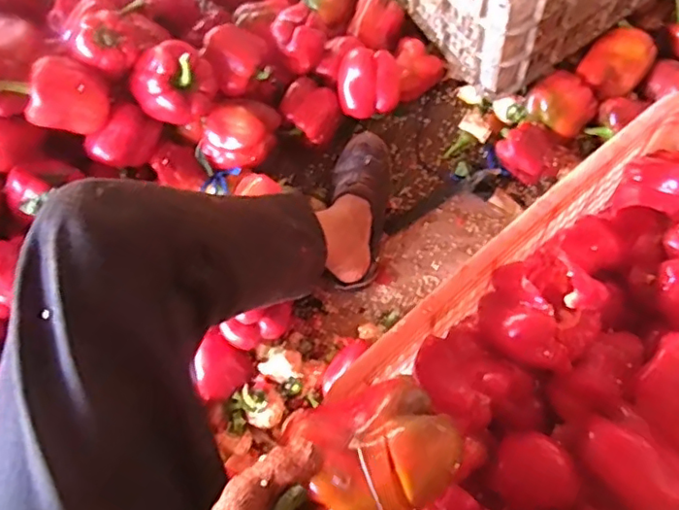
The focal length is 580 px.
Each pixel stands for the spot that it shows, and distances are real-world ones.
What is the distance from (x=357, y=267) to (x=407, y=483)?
1.377ft

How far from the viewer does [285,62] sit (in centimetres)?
85.9

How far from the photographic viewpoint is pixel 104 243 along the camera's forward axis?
16.87 inches

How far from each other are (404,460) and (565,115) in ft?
2.011

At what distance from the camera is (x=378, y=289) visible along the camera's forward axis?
32.67 inches

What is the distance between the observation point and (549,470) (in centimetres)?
53.8

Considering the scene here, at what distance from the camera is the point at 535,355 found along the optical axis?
50.8 centimetres

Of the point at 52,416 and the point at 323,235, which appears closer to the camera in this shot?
the point at 52,416

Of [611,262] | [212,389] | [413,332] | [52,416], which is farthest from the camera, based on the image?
[212,389]

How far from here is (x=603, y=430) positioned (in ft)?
1.704

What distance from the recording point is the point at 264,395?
0.752m

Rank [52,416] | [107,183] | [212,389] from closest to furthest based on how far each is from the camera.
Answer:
[52,416], [107,183], [212,389]

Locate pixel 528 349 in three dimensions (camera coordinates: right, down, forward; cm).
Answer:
(16.9, 8.4, 51.3)

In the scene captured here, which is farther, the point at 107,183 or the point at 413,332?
the point at 413,332

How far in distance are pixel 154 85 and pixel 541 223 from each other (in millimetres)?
530

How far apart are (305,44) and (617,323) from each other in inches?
22.57

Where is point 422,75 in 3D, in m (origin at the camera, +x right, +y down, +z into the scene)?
(0.131, -0.282, 0.890)

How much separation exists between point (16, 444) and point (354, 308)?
480mm

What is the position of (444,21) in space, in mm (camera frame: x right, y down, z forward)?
(156, -344, 831)

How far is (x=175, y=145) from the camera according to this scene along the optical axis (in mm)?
846

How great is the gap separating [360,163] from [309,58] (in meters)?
0.177

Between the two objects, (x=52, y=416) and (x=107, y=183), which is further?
(x=107, y=183)

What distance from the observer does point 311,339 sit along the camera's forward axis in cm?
80.9
